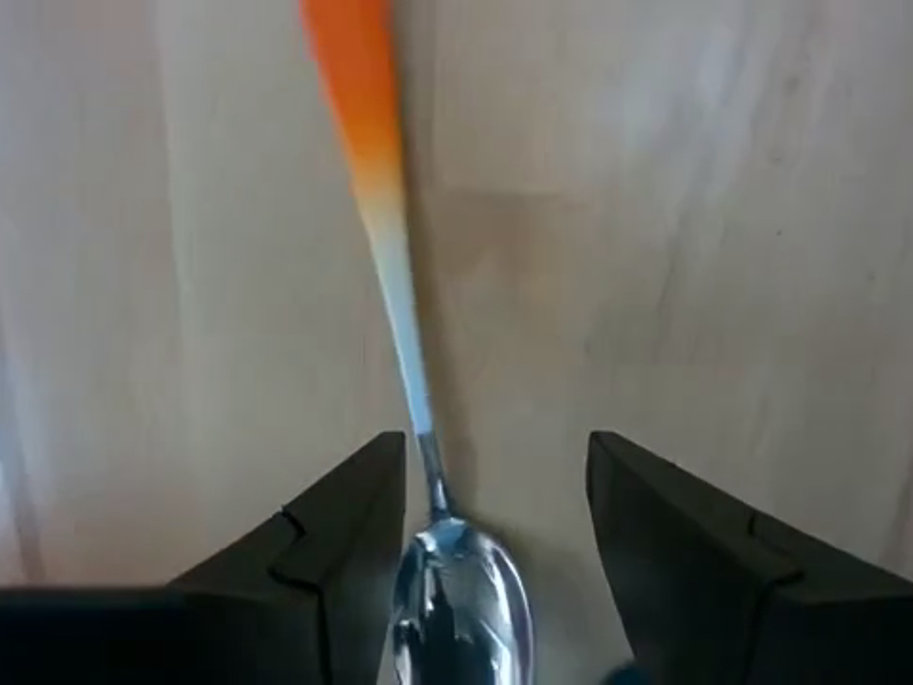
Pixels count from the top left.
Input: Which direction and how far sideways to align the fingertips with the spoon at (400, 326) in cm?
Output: Left: 2.0 cm.
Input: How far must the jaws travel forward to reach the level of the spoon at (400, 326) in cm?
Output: About 2.7 cm.
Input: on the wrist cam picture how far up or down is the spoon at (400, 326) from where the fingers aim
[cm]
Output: Up: 1.6 cm.
